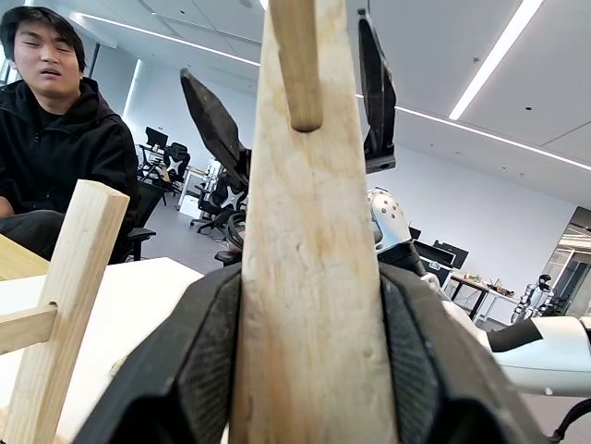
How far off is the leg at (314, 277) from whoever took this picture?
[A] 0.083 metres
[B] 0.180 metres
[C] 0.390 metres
A
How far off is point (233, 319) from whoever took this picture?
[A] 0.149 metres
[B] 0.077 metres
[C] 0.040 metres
B
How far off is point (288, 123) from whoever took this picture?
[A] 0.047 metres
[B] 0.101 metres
B
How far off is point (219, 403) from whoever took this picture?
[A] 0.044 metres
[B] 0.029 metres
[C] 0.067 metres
C
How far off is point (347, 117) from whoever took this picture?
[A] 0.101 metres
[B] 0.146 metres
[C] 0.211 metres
A
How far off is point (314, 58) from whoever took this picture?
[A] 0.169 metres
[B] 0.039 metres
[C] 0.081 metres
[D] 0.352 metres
C
